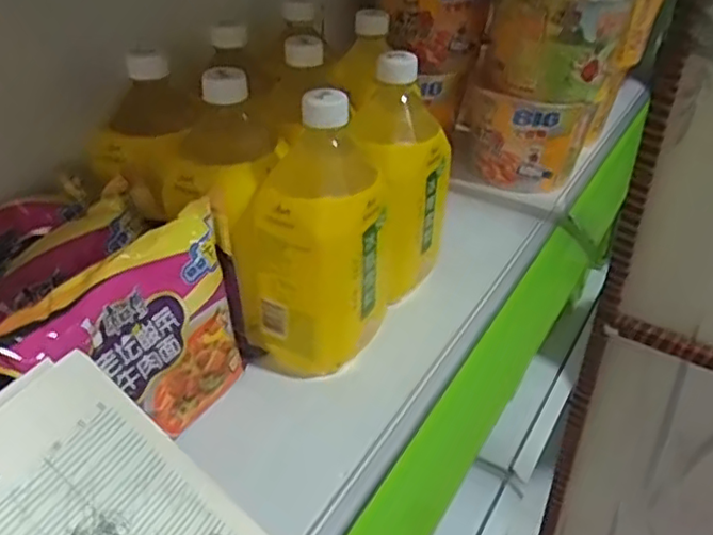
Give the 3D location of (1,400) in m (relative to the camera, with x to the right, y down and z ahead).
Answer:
(-0.167, 0.062, 0.335)

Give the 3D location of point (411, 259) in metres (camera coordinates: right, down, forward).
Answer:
(0.046, -0.007, 0.585)

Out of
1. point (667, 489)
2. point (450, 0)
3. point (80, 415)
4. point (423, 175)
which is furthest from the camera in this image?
point (667, 489)

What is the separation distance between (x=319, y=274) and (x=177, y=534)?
0.619ft

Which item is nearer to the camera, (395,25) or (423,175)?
(423,175)

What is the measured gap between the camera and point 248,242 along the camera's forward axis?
0.476 m

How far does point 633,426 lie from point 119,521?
667 mm

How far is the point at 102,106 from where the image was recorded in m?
0.596

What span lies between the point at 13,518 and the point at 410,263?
0.359 metres

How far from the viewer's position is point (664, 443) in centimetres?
82.0

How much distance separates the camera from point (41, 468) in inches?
12.55

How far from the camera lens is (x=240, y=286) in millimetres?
500

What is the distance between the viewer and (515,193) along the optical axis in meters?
0.769

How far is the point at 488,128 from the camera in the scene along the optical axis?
2.426ft

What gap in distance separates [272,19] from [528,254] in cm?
33.9

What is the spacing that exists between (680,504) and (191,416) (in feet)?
2.159

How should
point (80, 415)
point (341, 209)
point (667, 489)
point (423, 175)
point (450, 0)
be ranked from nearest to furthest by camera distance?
point (80, 415) < point (341, 209) < point (423, 175) < point (450, 0) < point (667, 489)

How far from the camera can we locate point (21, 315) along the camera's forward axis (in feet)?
1.282

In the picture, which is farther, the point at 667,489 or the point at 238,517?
the point at 667,489

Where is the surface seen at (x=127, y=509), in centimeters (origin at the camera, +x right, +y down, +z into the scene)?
(-10.8, 11.5, 33.7)

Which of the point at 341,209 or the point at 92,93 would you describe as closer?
the point at 341,209

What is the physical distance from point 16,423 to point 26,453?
1.5cm

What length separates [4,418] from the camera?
0.319 metres
